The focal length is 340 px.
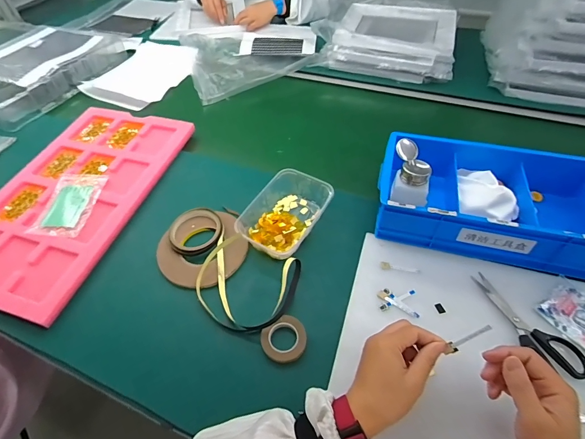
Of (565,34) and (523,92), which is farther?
(523,92)

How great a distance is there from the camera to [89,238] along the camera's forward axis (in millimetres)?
581

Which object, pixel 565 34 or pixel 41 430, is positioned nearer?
pixel 565 34

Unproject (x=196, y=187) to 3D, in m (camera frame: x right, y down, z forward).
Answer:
(-0.191, -0.064, 0.673)

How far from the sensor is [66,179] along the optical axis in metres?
0.673

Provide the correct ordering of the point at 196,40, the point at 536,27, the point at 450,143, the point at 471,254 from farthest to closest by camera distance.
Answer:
1. the point at 196,40
2. the point at 536,27
3. the point at 450,143
4. the point at 471,254

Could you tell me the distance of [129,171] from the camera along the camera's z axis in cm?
68.3

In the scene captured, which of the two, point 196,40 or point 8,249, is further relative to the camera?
point 196,40

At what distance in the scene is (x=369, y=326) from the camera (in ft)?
1.585

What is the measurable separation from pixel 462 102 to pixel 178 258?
0.724 metres

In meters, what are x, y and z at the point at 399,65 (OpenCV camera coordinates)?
(0.260, -0.377, 0.845)

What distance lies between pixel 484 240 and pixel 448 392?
22.2 centimetres

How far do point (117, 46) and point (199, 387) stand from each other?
1015 millimetres

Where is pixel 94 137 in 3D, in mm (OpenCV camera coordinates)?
(-447, -185, 761)

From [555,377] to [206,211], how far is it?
1.701 feet

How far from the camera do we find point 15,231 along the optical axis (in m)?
0.596

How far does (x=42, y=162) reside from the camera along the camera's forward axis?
709mm

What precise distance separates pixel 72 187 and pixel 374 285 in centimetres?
59.5

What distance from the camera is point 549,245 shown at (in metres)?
0.483

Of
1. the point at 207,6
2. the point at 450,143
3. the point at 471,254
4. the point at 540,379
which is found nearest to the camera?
the point at 540,379

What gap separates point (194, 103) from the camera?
86.1 centimetres

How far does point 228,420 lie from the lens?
1.379ft

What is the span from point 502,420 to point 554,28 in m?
0.713
